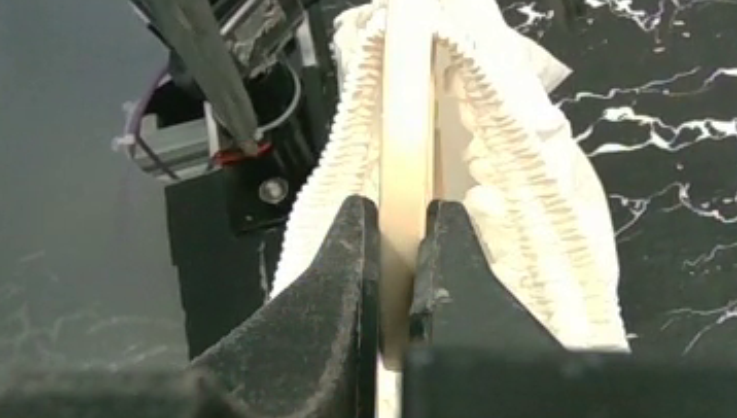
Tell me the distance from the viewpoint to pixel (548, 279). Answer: 18.8 cm or so.
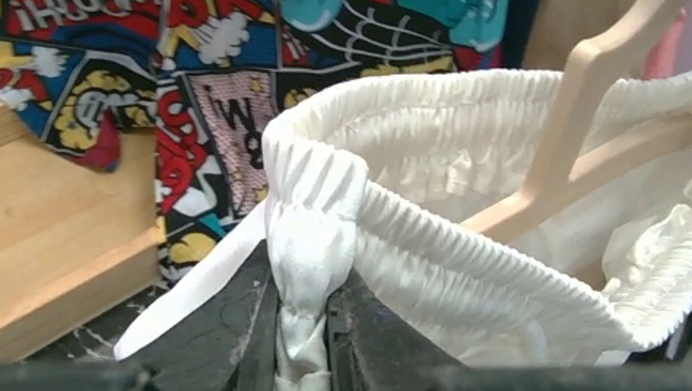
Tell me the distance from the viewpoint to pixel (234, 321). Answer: 9.4 cm or so.
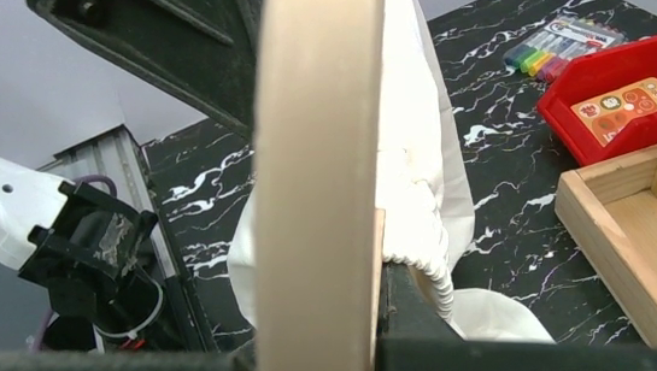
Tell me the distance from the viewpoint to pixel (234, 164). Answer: 65.7 cm or so.
